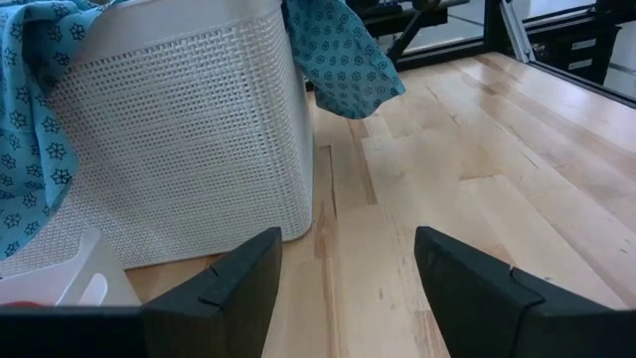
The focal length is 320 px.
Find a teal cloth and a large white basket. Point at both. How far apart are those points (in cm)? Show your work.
Teal cloth: at (348, 68), depth: about 33.2 cm
Large white basket: at (180, 103), depth: about 24.1 cm
Offset across the image: about 14.7 cm
Depth offset = 33.2 - 24.1 = 9.1 cm
Total distance = sqrt(offset across the image^2 + depth offset^2) = sqrt(14.7^2 + 9.1^2) = 17.3 cm
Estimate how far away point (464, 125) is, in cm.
43.8
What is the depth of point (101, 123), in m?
0.248
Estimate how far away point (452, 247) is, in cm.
8.6
